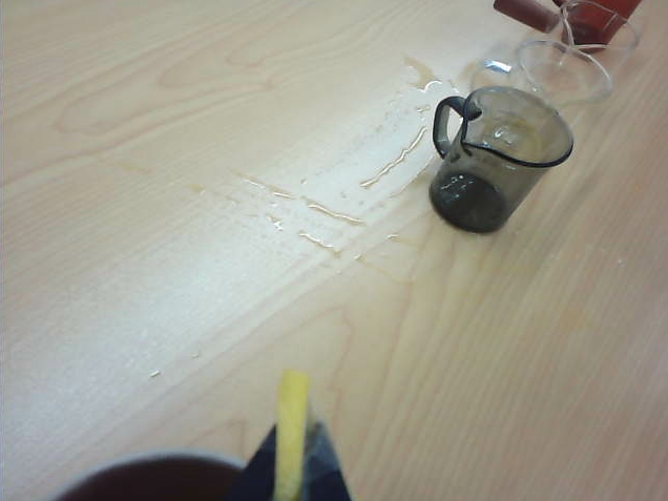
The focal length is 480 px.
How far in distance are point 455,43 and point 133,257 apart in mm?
305

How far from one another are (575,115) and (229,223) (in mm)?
280

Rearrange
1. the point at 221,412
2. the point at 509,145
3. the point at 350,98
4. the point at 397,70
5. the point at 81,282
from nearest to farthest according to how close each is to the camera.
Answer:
the point at 221,412, the point at 81,282, the point at 509,145, the point at 350,98, the point at 397,70

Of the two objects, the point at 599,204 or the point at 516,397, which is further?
the point at 599,204

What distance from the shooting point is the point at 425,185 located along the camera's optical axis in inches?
11.62

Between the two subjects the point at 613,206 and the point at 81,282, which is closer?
the point at 81,282

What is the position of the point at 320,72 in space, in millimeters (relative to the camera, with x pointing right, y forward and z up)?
(-9, 337, 125)

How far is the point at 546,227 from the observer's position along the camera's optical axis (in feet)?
0.965

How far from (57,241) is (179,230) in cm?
5.5

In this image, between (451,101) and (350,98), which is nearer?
(451,101)

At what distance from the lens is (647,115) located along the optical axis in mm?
385

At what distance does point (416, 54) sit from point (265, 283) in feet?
0.782

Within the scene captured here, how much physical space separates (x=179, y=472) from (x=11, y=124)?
0.684ft

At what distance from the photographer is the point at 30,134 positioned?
0.262 m

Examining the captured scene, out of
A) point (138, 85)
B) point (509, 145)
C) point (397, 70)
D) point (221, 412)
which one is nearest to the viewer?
point (221, 412)

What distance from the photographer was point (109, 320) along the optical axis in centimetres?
21.3

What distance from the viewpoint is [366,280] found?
0.248 metres

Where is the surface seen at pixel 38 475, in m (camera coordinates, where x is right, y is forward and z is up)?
(-0.109, 0.177, -0.083)

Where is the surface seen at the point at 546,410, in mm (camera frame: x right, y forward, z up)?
(101, 227, -76)

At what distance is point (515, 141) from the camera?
10.29 inches

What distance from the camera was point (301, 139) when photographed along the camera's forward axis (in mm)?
298

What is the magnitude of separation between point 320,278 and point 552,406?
0.421 ft

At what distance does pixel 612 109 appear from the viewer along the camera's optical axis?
38.0cm
